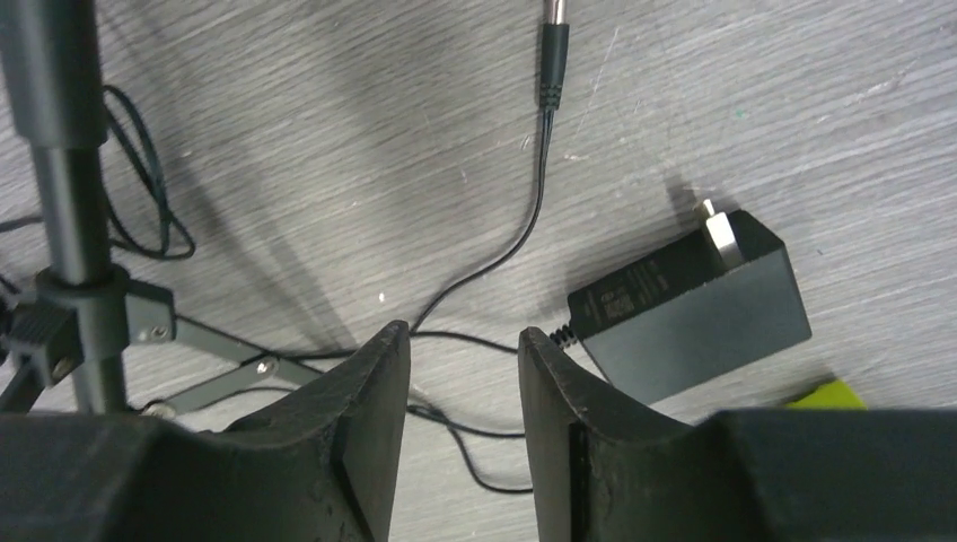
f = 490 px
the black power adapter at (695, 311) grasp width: 7.1 centimetres
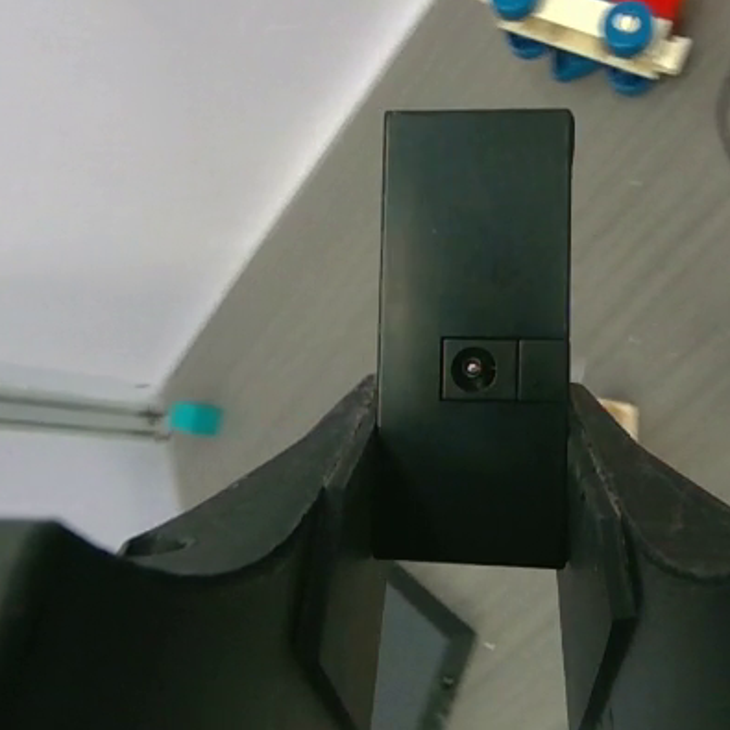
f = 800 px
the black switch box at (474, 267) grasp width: 2.7 centimetres
